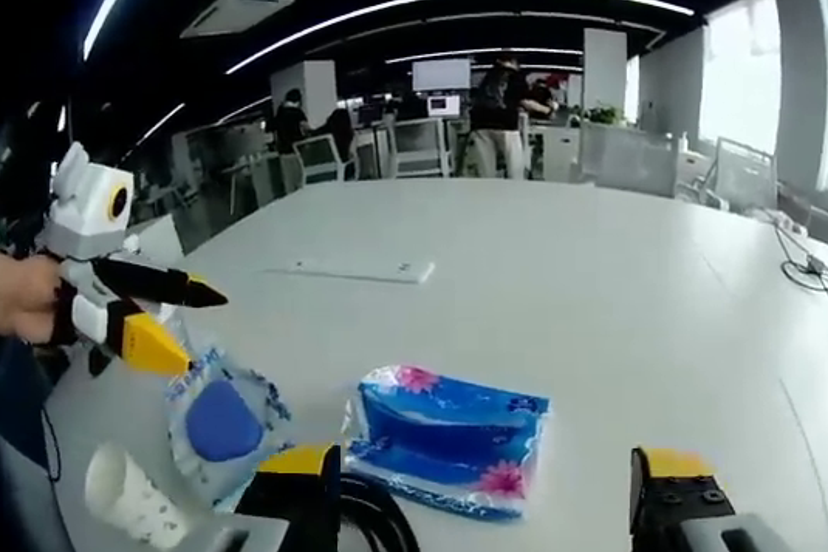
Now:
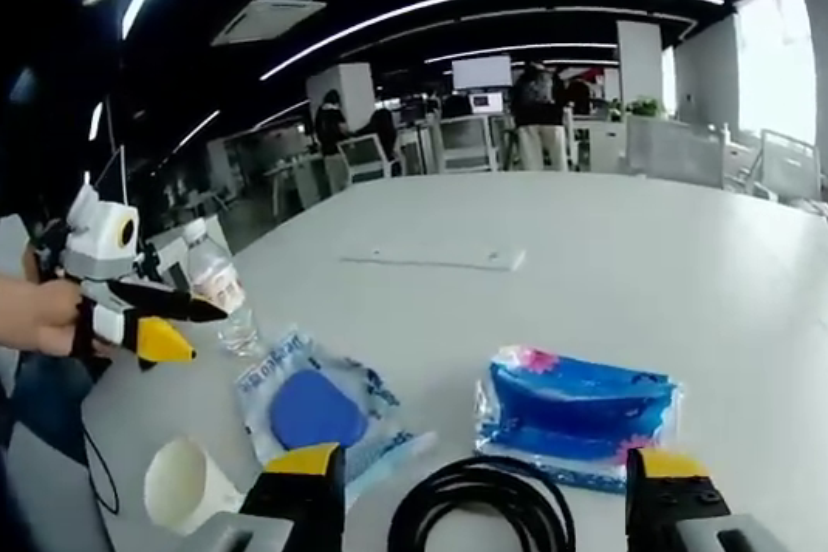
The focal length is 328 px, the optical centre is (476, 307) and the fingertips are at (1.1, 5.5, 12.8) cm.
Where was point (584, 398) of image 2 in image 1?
[445, 422]
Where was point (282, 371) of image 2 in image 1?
[201, 381]
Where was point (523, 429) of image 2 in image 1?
[393, 448]
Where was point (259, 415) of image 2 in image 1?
[179, 422]
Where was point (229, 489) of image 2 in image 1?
[146, 488]
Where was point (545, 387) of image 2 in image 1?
[410, 409]
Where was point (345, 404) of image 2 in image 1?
[247, 415]
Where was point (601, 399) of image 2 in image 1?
[463, 425]
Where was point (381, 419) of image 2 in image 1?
[272, 431]
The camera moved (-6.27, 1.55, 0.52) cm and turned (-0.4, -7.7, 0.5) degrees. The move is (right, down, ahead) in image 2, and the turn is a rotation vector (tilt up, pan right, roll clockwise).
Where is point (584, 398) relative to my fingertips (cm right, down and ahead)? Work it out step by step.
Match in image 1: (445, 422)
Lens distortion: too large to triangulate
Depth ≈ 20.1 cm
Right of the camera ≈ 7.0 cm
Down from the camera ≈ 5.9 cm
From the fingertips = (right, down, depth) - fingertips = (7.0, 5.9, 20.1) - (1.1, 5.5, 12.8) = (5.9, 0.4, 7.3) cm
Is that point where the fingertips would close? no
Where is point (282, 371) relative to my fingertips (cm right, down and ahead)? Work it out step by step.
Match in image 1: (201, 381)
Lens distortion: too large to triangulate
Depth ≈ 28.5 cm
Right of the camera ≈ -19.7 cm
Down from the camera ≈ 6.5 cm
From the fingertips = (right, down, depth) - fingertips = (-19.7, 6.5, 28.5) - (1.1, 5.5, 12.8) = (-20.8, 1.0, 15.7) cm
Is that point where the fingertips would close? no
